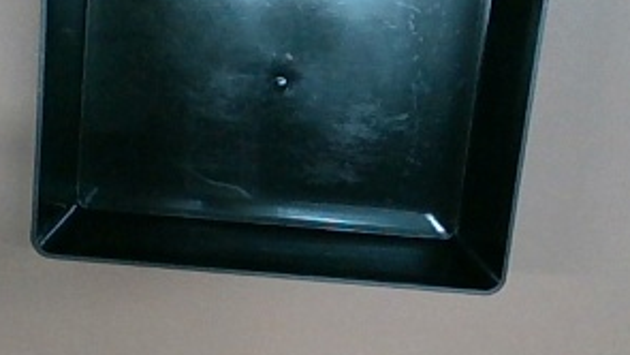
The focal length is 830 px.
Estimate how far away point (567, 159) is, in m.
0.65
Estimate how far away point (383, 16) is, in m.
0.63
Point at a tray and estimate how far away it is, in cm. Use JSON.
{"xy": [287, 90], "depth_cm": 63.8}
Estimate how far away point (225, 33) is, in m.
0.63
